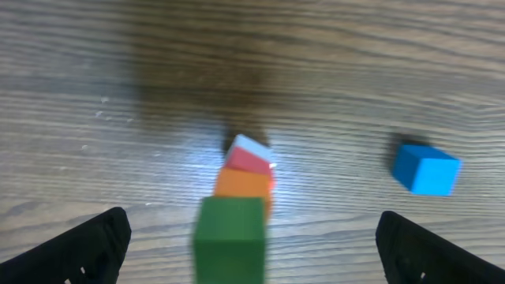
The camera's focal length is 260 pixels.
Q1. Tell the distance of the fingers tips to the red cube at (248, 161). (in centimeters)
A1. 4.8 cm.

Q2. Want to know: the pale blue cube at (252, 146) or the green cube at (230, 237), nearer the gripper tips?
A2. The green cube.

Q3. Please report the distance between the fingertips and the loose blue cube at (426, 169). (in centimeters)
A3. 12.8 cm.

Q4. Tell me the sideways offset of the orange cube at (245, 183) relative to the end effector. (in centimeters)
A4. Left: 0.5 cm.

Q5. Let me know the depth of the orange cube at (245, 183). (in centimeters)
A5. 12.0 cm.

